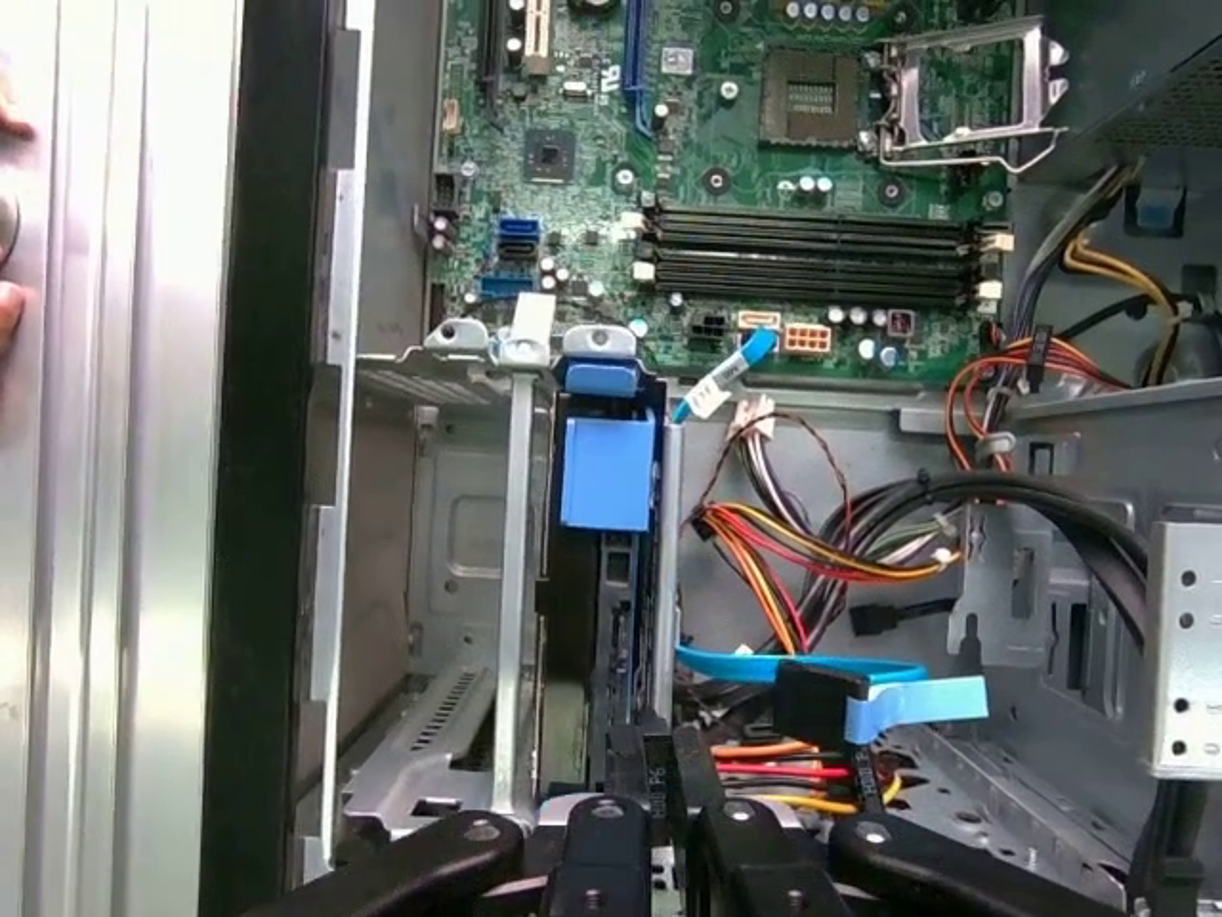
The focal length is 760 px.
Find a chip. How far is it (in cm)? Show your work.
Pixel: (812, 90)
Endpoints: (763, 95), (858, 101)
Size in pixels = √((858 − 763)² + (101 − 95)²) = 95 px
Physical size ≈ 4.1 cm
Distance from the camera = focal length × physical size ÷ size in pixels = 760 × 4.1 ÷ 95 = 32.8 cm
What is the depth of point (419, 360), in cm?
19.1
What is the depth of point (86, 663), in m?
0.340
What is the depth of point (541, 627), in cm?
18.6
